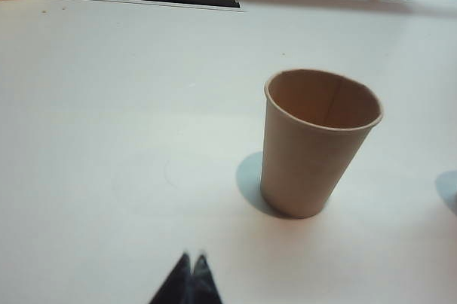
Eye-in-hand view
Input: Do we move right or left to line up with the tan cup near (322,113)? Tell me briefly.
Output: I'd say right.
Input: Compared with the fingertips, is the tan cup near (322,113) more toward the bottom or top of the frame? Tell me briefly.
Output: The tan cup near (322,113) is closer to the top edge than the fingertips.
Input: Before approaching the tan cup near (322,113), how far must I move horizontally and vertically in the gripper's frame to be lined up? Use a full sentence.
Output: It's 8.1 centimeters right and 3.5 centimeters down in the gripper's frame.
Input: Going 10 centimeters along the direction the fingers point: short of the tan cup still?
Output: yes
